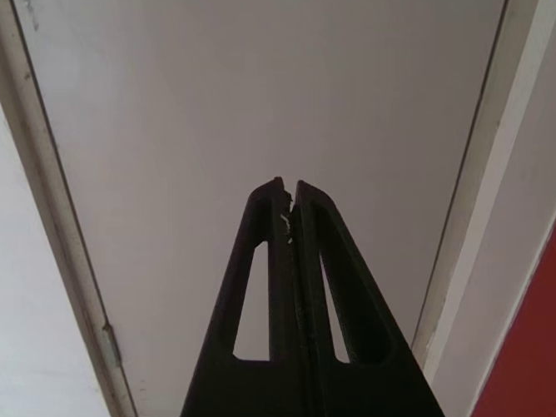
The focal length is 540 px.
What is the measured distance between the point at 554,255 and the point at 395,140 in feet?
0.82

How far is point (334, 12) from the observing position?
54.7 cm

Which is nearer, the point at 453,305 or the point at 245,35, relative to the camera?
the point at 245,35

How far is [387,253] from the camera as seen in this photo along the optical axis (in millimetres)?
759

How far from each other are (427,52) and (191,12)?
248 millimetres

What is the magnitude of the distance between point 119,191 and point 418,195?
1.224 feet

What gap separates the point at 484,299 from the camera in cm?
77.5

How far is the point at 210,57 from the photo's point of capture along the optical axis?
0.56 metres

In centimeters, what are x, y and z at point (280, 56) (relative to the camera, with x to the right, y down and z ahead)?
(0.2, -15.8, 56.9)

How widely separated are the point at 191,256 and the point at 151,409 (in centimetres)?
39.5

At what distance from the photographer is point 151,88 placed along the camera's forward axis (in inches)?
22.75

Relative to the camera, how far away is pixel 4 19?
20.50 inches

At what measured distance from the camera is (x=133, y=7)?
52.5cm

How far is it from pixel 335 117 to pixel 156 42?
211mm

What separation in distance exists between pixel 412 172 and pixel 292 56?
0.708 ft

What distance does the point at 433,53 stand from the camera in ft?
1.92

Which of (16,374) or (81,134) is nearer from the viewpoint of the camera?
(81,134)

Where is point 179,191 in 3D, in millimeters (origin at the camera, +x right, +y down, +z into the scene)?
(-122, -22, 664)

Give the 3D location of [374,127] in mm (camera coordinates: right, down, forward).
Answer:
(109, -93, 633)

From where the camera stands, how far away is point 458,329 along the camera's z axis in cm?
81.5
